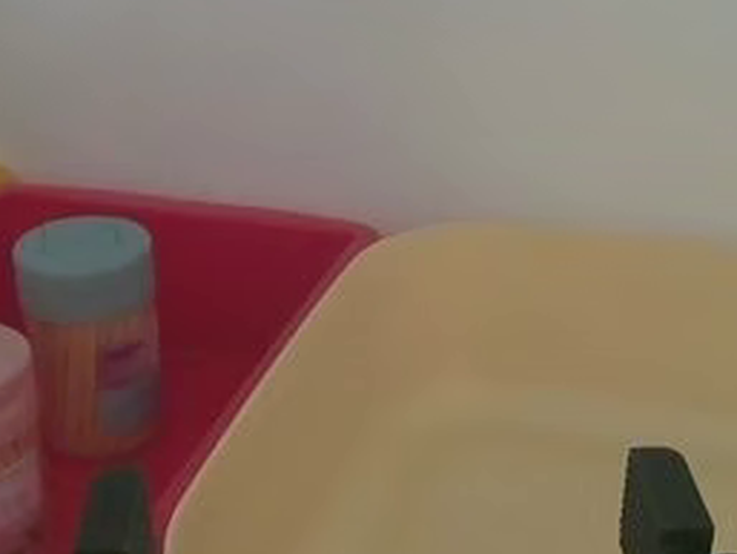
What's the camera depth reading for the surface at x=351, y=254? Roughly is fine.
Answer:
428 millimeters
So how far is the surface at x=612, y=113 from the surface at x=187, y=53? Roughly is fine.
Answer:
174 millimeters
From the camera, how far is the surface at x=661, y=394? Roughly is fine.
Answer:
436 millimeters
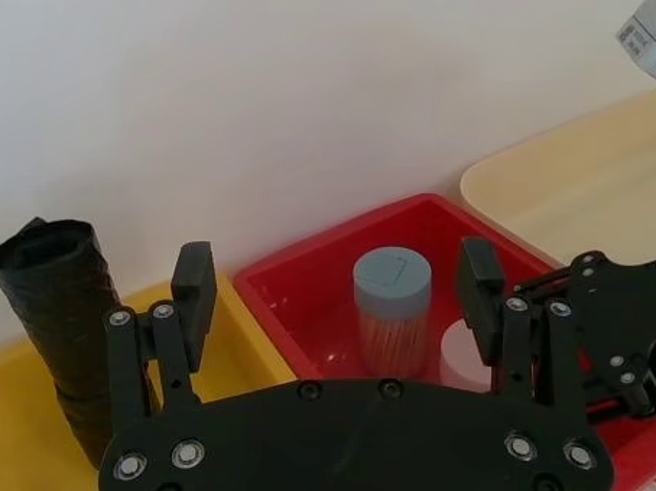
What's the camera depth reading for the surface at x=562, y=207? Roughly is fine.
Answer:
557 millimeters
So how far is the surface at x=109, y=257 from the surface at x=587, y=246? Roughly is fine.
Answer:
410 millimeters
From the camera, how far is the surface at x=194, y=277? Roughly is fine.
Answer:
162 millimeters
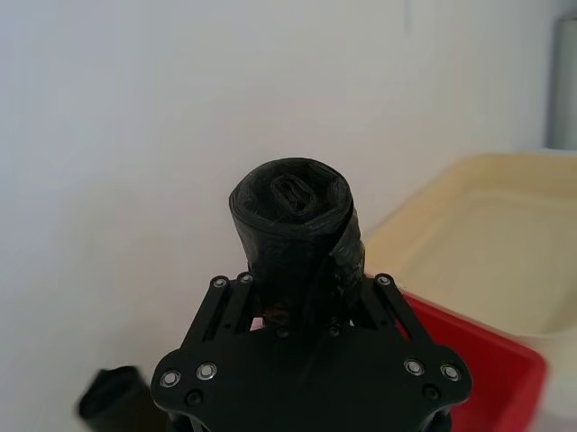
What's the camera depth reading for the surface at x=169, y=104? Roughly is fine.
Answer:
301 millimeters
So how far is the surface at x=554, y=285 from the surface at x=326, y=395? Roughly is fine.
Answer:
495 millimeters
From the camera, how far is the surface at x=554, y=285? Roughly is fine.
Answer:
459 millimeters
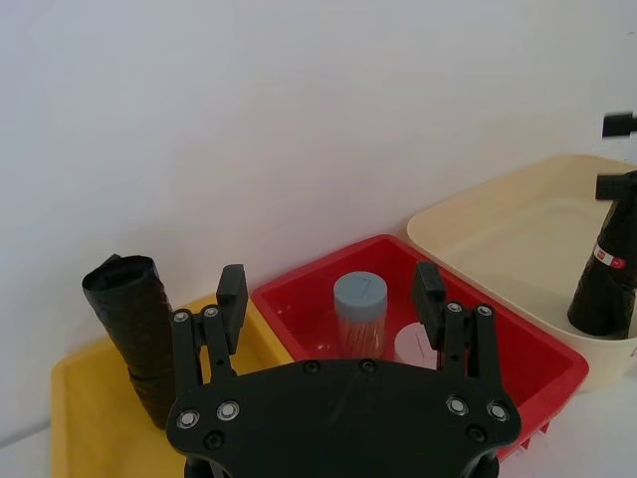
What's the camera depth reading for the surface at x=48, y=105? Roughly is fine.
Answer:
259 millimeters
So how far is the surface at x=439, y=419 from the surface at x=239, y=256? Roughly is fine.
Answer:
304 millimeters
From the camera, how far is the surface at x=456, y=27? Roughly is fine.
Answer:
400 millimeters
